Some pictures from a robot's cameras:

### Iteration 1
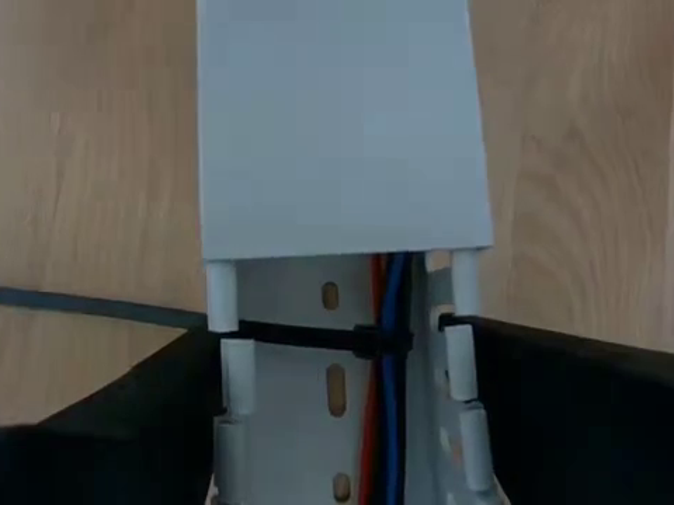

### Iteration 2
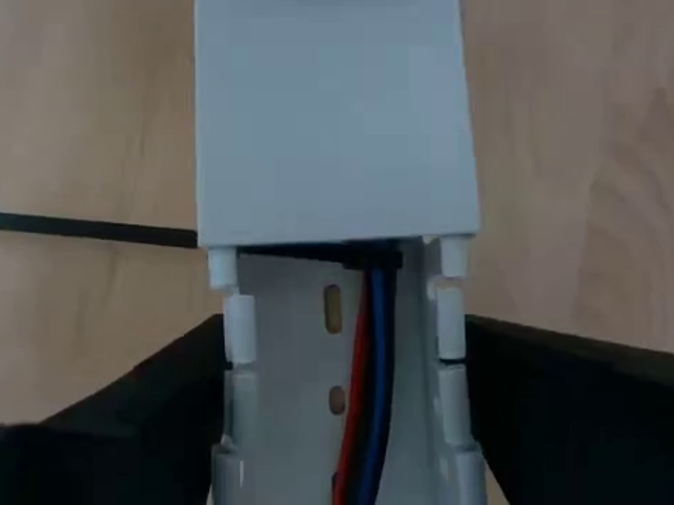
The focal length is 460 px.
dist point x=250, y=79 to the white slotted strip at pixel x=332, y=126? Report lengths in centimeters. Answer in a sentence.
The distance separating point x=250, y=79 and the white slotted strip at pixel x=332, y=126 is roughly 1.7 cm.
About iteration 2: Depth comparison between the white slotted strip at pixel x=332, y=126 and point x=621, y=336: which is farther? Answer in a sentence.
Checking the white slotted strip at pixel x=332, y=126 against point x=621, y=336, the farther from the camera turns out to be point x=621, y=336.
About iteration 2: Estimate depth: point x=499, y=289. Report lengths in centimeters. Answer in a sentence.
The z-distance from the camera to point x=499, y=289 is 12.5 cm.
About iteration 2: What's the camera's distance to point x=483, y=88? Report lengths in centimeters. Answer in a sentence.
Point x=483, y=88 has a depth from the camera of 13.4 cm.
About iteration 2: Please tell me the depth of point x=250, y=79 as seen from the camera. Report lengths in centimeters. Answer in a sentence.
Seen from the camera, point x=250, y=79 lies at a depth of 8.1 cm.
